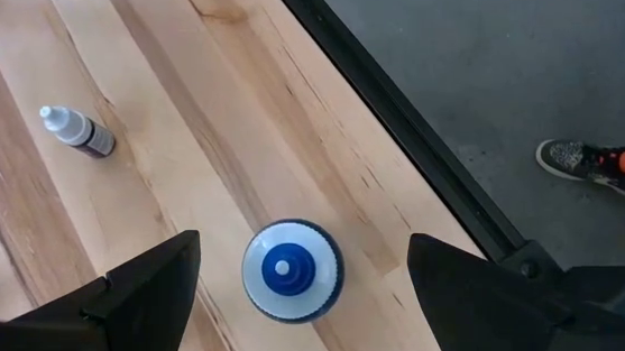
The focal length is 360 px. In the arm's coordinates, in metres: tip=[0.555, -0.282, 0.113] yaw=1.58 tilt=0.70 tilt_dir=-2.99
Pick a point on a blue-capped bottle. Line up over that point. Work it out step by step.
Blue-capped bottle: at (292, 269)
Going straight down, the gripper lands at: (312, 251)
Offset right in the picture: about -0.005 m
Offset up in the picture: about -0.007 m
Picture right, in the arm's axes = (cos(yaw), sin(yaw)) = (cos(1.58), sin(1.58)) = (-0.009, 1.000)
Picture up, in the arm's axes = (-sin(yaw), cos(yaw)) = (-1.000, -0.009)
Move = offset right * picture right + offset up * picture up = -0.005 * (-0.009, 1.000) + (-0.007) * (-1.000, -0.009) = (0.007, -0.005) m
New position = tip + move = (0.555, -0.282) + (0.007, -0.005) = (0.562, -0.287) m
Distance to move = sqrt(0.007^2 + (-0.005)^2) = 0.009 m
Already lined up (within 0.02 m)? 0.009 < 0.02, so yes
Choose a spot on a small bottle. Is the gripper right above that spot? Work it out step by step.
Small bottle: at (77, 131)
Going straight down, the gripper lands at: (312, 251)
Offset right in the picture: about -0.125 m
Offset up in the picture: about 0.075 m
Picture right, in the arm's axes = (cos(yaw), sin(yaw)) = (cos(1.58), sin(1.58)) = (-0.009, 1.000)
Picture up, in the arm's axes = (-sin(yaw), cos(yaw)) = (-1.000, -0.009)
Move = offset right * picture right + offset up * picture up = -0.125 * (-0.009, 1.000) + 0.075 * (-1.000, -0.009) = (-0.074, -0.126) m
New position = tip + move = (0.555, -0.282) + (-0.074, -0.126) = (0.481, -0.408) m
Distance to move = sqrt((-0.074)^2 + (-0.126)^2) = 0.146 m
Lined up (within 0.02 m)? 0.146 >= 0.02, so no
